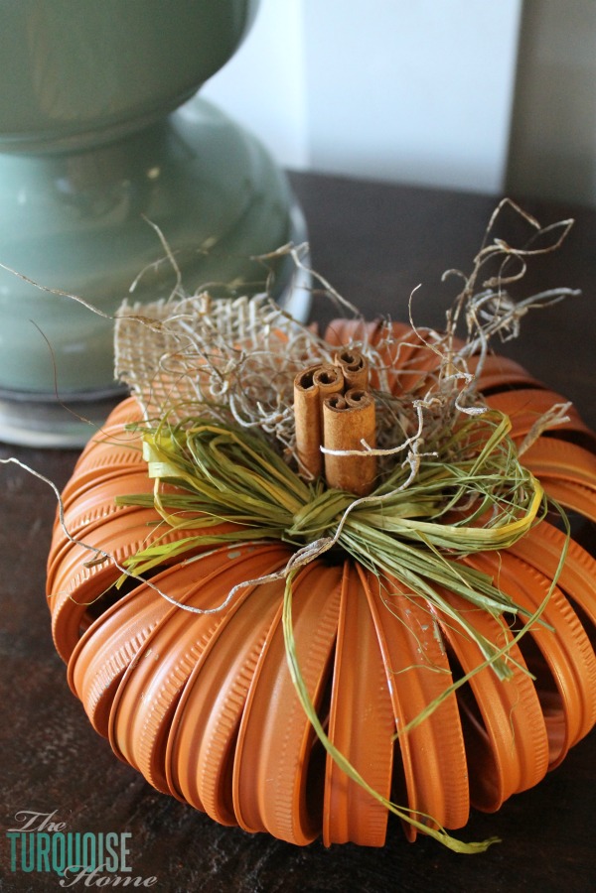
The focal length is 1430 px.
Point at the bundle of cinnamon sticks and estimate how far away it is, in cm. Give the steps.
Location: (336, 423)
Edge pixels: (335, 354), (342, 489)
Span in the image = √((342 − 335)² + (489 − 354)²) = 135 px
Actual span ≈ 3.6 cm
Distance from the camera = focal length × actual span / span in the image = 1430 × 3.6 / 135 = 38.1 cm
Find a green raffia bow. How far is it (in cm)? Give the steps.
Location: (353, 523)
Edge pixels: (120, 499), (525, 532)
Span in the image = √((525 − 120)² + (532 − 499)²) = 406 px
Actual span ≈ 11.0 cm
Distance from the camera = focal length × actual span / span in the image = 1430 × 11.0 / 406 = 38.7 cm
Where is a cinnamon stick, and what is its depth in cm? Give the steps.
Location: (313, 414)
Edge pixels: (304, 476), (319, 363)
Span in the image = √((319 − 304)² + (476 − 363)²) = 114 px
Actual span ≈ 3.1 cm
Distance from the camera = focal length × actual span / span in the image = 1430 × 3.1 / 114 = 38.9 cm
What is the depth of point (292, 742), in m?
0.354
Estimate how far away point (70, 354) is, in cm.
50.2
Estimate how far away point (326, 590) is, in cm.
37.1
